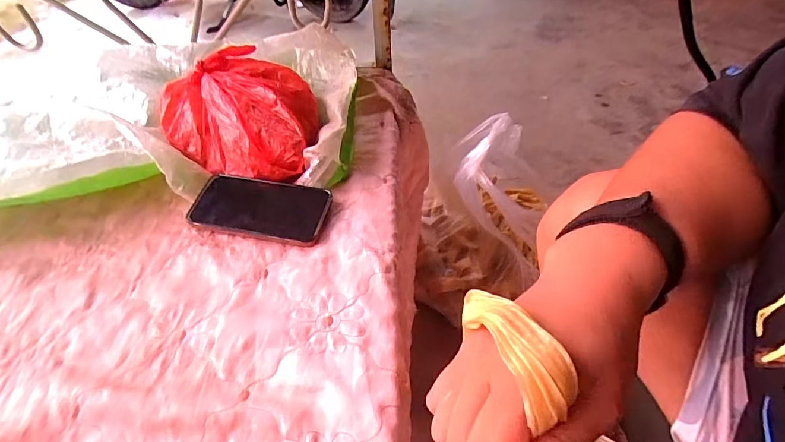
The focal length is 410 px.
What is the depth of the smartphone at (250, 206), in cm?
48.7
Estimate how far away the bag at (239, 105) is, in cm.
56.5
